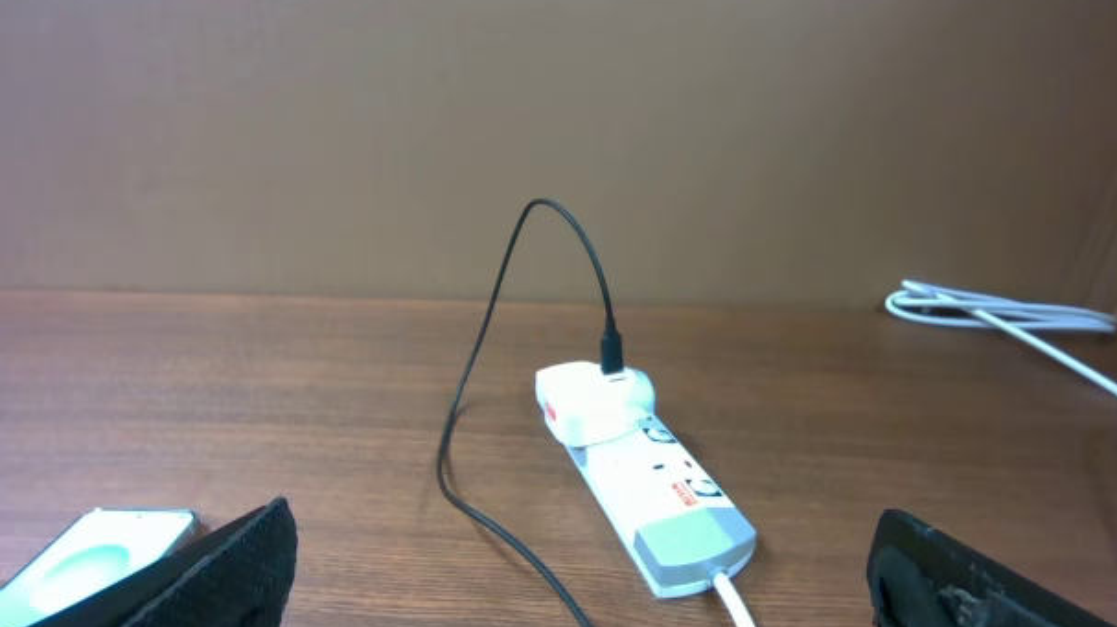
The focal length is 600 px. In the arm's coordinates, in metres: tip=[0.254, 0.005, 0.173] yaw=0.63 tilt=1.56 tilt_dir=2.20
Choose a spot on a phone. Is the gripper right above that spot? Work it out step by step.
Phone: pixel (116, 539)
Where the gripper would land: below the image
Offset right in the image ~ -0.247 m
Offset up in the image ~ 0.163 m
Image right, in the arm's axes = (cos(yaw), sin(yaw)) = (cos(0.63), sin(0.63)) = (0.808, 0.589)
Image up, in the arm's axes = (-sin(yaw), cos(yaw)) = (-0.589, 0.808)
Move = offset right * image right + offset up * image up = -0.247 * (0.808, 0.589) + 0.163 * (-0.589, 0.808) = (-0.296, -0.014) m
Goal = tip + move = (0.254, 0.005) + (-0.296, -0.014) = (-0.042, -0.009) m
Length of the move = sqrt((-0.296)**2 + (-0.014)**2) = 0.296 m
Lined up (within 0.02 m)? 0.296 >= 0.02, so no
